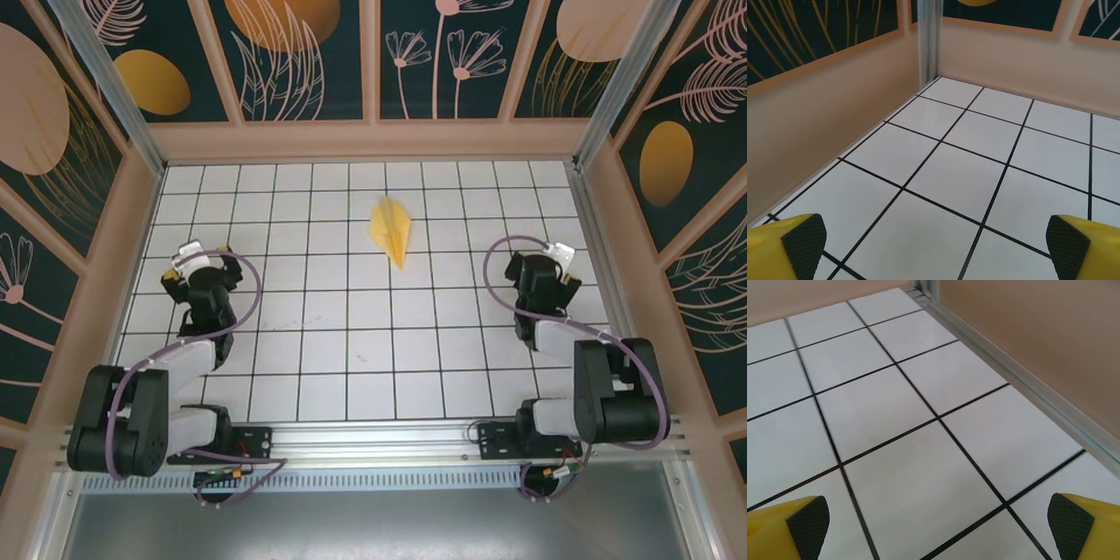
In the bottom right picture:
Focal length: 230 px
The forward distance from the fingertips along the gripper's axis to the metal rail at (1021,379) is 19 centimetres.
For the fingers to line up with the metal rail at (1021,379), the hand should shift 10 centimetres to the right.
